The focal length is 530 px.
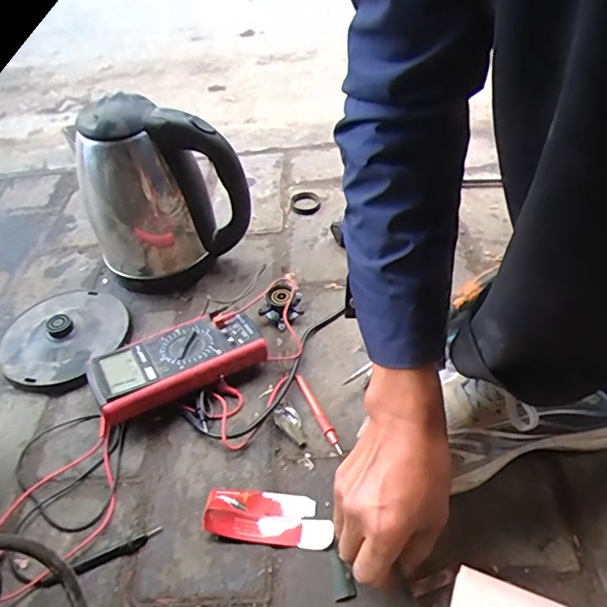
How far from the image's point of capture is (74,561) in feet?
1.52

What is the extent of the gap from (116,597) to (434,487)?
0.926 feet

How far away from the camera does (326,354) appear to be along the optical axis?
0.61 metres

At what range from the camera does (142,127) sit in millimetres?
581

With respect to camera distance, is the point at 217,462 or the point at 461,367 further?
the point at 217,462

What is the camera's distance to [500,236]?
728 millimetres

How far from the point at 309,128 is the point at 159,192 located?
441 mm

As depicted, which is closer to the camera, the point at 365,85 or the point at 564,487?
the point at 365,85

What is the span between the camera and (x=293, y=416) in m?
0.54

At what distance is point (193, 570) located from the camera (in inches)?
17.65

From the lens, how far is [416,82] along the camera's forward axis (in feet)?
1.08

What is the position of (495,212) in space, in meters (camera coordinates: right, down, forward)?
(0.280, -0.133, 0.768)

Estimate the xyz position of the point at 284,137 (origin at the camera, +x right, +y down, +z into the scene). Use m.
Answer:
(-0.036, -0.315, 1.000)

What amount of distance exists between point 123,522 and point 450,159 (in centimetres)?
42.4

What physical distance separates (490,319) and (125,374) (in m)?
0.38

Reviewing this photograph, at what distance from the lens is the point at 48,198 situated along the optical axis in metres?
0.99

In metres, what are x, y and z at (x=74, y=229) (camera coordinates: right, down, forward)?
(-0.376, -0.122, 0.868)

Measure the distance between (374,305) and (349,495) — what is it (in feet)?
0.47

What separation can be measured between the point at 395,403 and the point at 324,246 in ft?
1.26

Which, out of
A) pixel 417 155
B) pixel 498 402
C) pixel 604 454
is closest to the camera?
pixel 417 155

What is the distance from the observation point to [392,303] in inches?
15.08

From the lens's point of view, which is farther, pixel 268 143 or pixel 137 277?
pixel 268 143

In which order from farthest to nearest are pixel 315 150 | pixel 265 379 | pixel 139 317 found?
pixel 315 150, pixel 139 317, pixel 265 379
